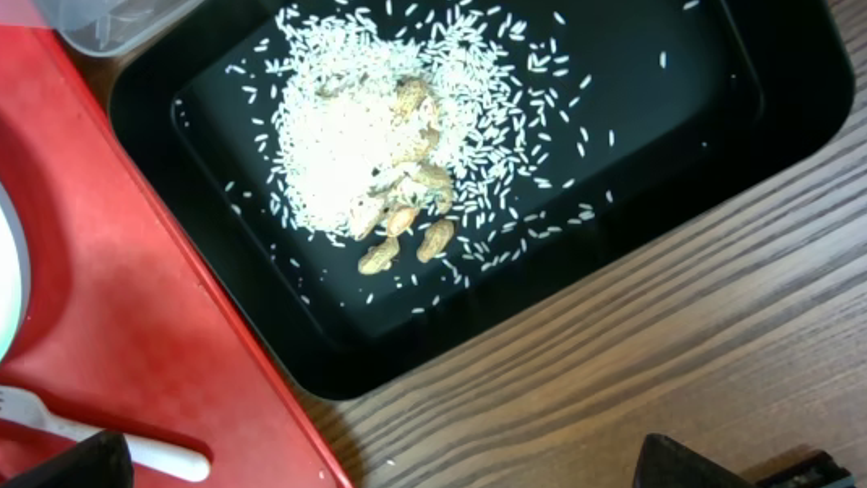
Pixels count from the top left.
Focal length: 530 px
The horizontal and vertical correction to target the black tray near (720,119) is 0.16 m right and 0.03 m up.
